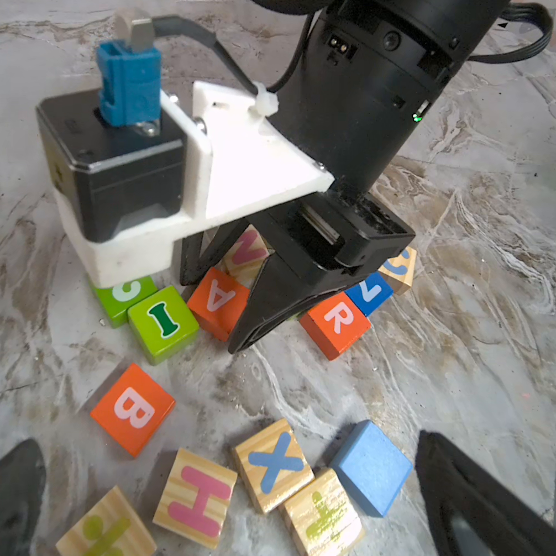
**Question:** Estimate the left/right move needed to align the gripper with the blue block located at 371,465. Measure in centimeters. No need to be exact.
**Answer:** 7 right

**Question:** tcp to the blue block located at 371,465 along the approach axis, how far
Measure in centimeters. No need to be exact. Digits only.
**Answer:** 6

